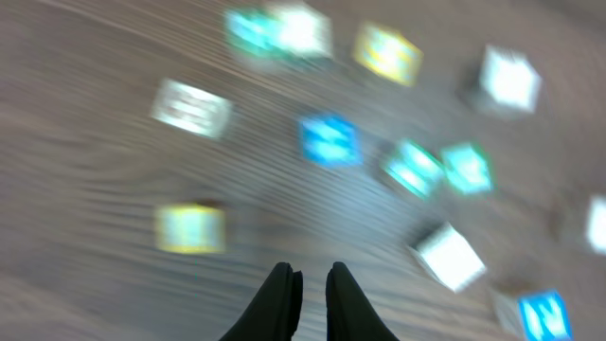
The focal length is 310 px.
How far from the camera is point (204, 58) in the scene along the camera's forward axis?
246 millimetres

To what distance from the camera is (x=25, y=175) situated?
0.236 metres

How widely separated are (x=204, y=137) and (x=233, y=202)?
0.055 m

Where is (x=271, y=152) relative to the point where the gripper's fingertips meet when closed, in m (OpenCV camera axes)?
(-0.024, -0.048, 0.148)

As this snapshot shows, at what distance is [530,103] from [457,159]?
0.100 metres

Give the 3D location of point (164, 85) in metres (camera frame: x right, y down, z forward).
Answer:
(-0.111, -0.068, 0.244)

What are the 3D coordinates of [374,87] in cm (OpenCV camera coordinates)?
(5.7, -6.8, 24.9)

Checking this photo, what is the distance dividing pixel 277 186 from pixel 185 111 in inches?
3.41

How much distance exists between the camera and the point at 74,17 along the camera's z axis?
24.5 centimetres

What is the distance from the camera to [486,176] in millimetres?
215

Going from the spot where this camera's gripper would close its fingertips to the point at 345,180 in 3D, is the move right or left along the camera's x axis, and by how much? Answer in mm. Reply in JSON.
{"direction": "right", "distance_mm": 34}

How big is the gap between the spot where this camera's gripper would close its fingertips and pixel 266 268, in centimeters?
15.1

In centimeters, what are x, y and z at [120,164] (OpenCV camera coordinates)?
(-14.3, -0.6, 23.9)

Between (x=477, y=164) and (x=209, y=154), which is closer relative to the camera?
(x=477, y=164)

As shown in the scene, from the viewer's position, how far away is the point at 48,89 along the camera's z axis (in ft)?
0.789

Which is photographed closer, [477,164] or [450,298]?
[477,164]

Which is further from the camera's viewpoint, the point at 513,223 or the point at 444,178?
the point at 513,223

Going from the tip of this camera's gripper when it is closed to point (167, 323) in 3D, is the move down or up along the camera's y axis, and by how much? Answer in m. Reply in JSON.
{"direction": "down", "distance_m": 0.082}

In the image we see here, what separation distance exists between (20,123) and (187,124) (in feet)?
0.472

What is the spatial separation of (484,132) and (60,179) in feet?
1.113

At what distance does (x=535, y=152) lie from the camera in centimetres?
25.0

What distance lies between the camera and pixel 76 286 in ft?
0.763

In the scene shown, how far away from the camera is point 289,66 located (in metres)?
0.242

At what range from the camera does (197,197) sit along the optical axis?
239mm

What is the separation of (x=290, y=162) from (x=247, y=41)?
9.3cm
